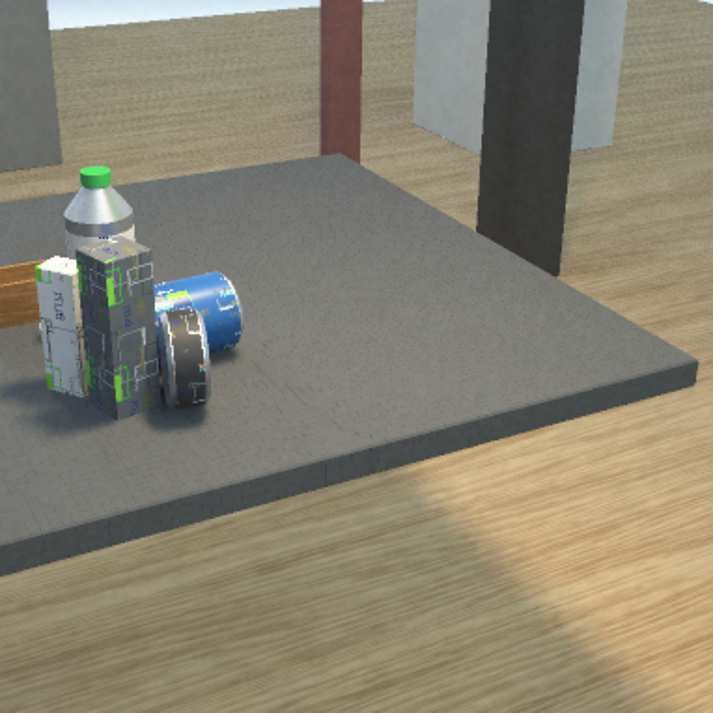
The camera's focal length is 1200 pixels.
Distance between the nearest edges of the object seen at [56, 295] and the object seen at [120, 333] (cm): 1.2
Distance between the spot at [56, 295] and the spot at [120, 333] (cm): 7.5
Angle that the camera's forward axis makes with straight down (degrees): 63
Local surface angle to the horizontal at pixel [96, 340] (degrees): 90
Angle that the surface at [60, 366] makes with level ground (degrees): 90
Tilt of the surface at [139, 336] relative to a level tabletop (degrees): 90
